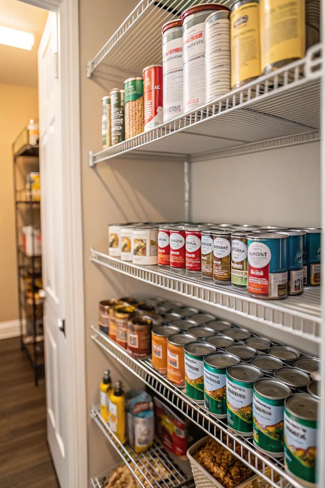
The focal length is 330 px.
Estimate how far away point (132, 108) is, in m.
1.08
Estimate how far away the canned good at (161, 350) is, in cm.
106.8
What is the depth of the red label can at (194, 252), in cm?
90.8
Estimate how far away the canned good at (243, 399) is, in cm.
74.7
